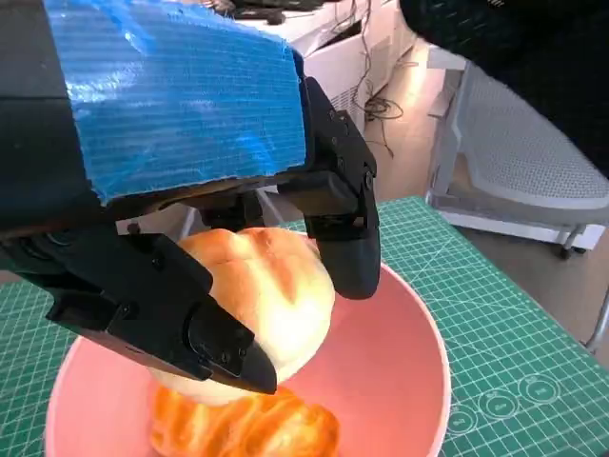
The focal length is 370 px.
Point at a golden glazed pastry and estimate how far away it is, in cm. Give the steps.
Location: (247, 429)
Opposite edges: (152, 421), (337, 421)
Size in the image = 337 - 152 = 185 px
Real size ≈ 10.1 cm
Depth = focal length × real size / size in the image = 370 × 10.1 / 185 = 20.2 cm
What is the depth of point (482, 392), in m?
0.262
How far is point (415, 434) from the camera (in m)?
0.176
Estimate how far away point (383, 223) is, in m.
0.437
